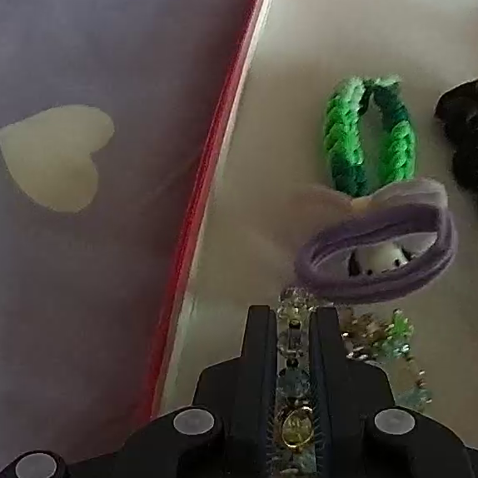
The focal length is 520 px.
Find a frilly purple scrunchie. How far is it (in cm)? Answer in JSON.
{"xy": [380, 225], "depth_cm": 15.0}
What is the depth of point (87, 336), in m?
0.124
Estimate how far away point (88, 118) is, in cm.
15.8
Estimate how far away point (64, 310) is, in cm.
12.6
